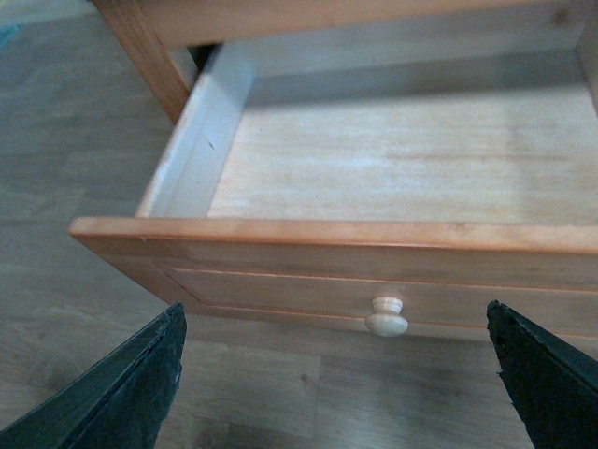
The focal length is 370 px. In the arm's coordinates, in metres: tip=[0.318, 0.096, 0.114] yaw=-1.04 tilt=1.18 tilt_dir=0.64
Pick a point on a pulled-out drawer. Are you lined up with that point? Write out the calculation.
Pulled-out drawer: at (392, 167)
Spot straight below the gripper: (377, 420)
Error right in the image ~ 0.037 m
Error up in the image ~ 0.197 m
Image right, in the arm's axes = (cos(yaw), sin(yaw)) = (cos(-1.04), sin(-1.04)) = (0.506, -0.862)
Image up, in the arm's axes = (-sin(yaw), cos(yaw)) = (0.862, 0.506)
Move = error right * image right + error up * image up = 0.037 * (0.506, -0.862) + 0.197 * (0.862, 0.506) = (0.189, 0.068) m
Goal = tip + move = (0.318, 0.096) + (0.189, 0.068) = (0.507, 0.164) m
Length of the move = sqrt(0.189**2 + 0.068**2) = 0.201 m
Lined up (within 0.02 m)? 0.201 >= 0.02, so no
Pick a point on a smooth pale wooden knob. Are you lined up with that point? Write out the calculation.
Smooth pale wooden knob: at (387, 315)
Spot straight below the gripper: (377, 420)
Error right in the image ~ 0.014 m
Error up in the image ~ 0.046 m
Image right, in the arm's axes = (cos(yaw), sin(yaw)) = (cos(-1.04), sin(-1.04)) = (0.506, -0.862)
Image up, in the arm's axes = (-sin(yaw), cos(yaw)) = (0.862, 0.506)
Move = error right * image right + error up * image up = 0.014 * (0.506, -0.862) + 0.046 * (0.862, 0.506) = (0.047, 0.011) m
Goal = tip + move = (0.318, 0.096) + (0.047, 0.011) = (0.365, 0.107) m
Length of the move = sqrt(0.047**2 + 0.011**2) = 0.048 m
Lined up (within 0.02 m)? 0.048 >= 0.02, so no
